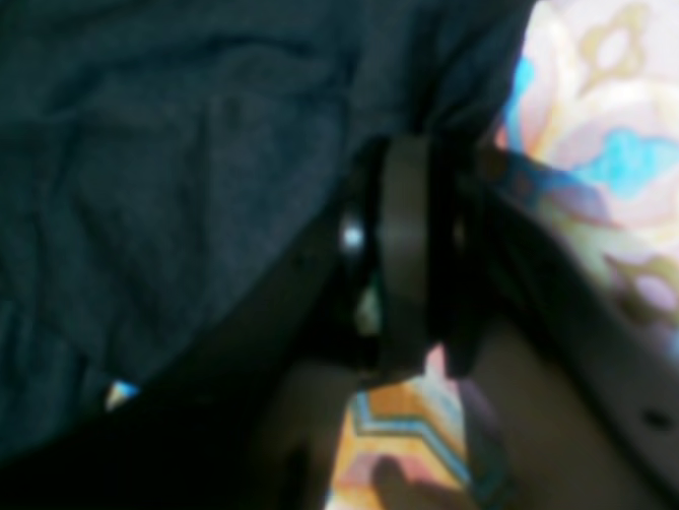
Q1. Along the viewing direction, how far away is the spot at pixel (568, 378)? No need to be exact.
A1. It's 6 centimeters away.

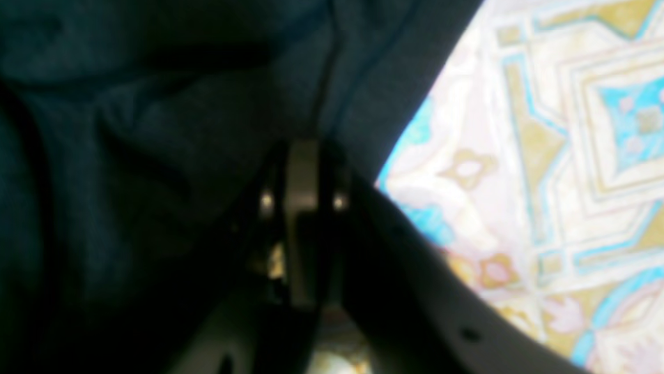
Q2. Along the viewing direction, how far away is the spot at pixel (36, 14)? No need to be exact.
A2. It's 10 centimeters away.

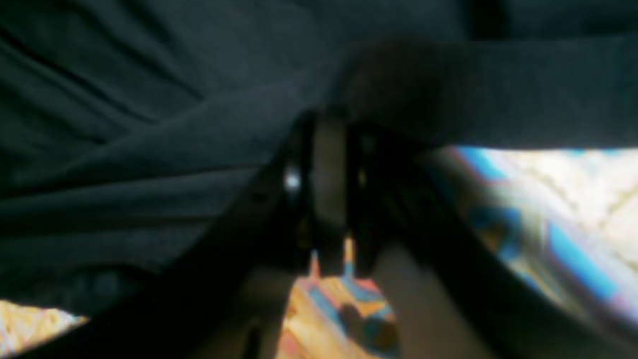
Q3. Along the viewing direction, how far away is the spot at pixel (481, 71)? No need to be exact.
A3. It's 10 centimeters away.

